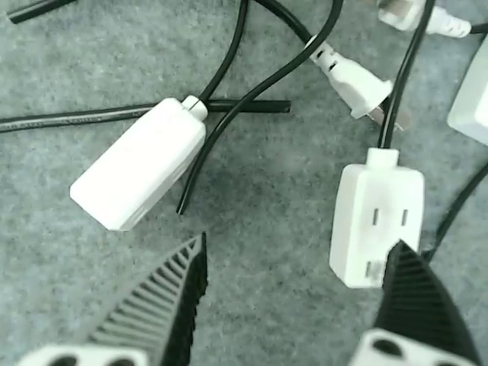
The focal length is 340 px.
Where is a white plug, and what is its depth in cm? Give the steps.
Location: (378, 213)
Edge pixels: (369, 287), (386, 150)
Span in the image = √((386 − 369)² + (287 − 150)²) = 138 px
Actual span ≈ 5.5 cm
Distance = focal length × actual span ÷ span in the image = 340 × 5.5 ÷ 138 = 13.6 cm
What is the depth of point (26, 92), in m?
0.14
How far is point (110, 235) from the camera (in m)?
0.14
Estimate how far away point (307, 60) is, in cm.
15.1
